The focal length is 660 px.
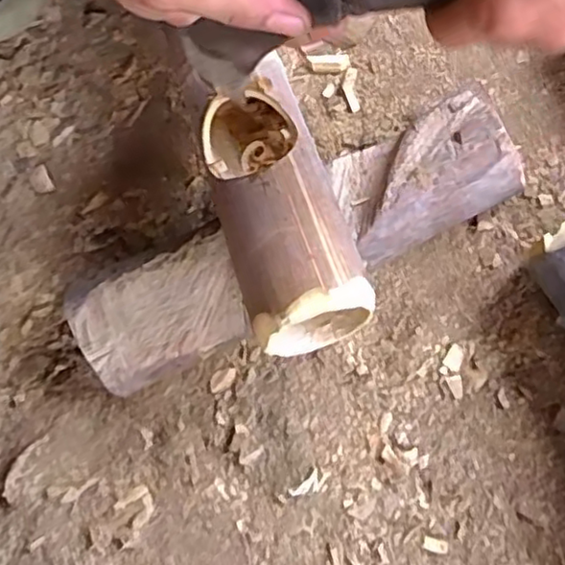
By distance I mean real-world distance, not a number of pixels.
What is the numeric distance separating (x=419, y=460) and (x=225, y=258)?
0.539 feet

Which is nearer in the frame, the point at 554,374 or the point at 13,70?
the point at 554,374

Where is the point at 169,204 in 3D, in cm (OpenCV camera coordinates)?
(-7.4, -5.6, 47.8)

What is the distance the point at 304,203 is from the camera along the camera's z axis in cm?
34.7

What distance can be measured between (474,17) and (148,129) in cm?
29.8

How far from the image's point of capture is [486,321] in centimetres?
41.3

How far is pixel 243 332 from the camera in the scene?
423mm

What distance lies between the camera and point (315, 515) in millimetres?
412

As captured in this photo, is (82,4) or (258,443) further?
(82,4)

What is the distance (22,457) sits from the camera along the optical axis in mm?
450

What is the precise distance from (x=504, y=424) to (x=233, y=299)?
17.7 centimetres

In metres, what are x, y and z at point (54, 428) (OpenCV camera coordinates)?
(-0.127, 0.079, 0.459)

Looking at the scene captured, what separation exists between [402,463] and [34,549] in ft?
0.661

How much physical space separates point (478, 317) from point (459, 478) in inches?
3.60

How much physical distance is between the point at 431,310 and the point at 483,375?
0.050 meters

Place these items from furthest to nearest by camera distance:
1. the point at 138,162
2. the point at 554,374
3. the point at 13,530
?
the point at 138,162 > the point at 13,530 > the point at 554,374

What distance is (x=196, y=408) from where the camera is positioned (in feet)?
1.476

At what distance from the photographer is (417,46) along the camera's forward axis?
453 millimetres

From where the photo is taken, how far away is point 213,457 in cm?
44.2

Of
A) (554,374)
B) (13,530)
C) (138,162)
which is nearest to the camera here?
(554,374)

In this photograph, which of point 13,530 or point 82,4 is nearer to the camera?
point 13,530

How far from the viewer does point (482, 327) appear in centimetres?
41.3

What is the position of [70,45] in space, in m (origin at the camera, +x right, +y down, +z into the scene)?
(-0.157, -0.180, 0.518)
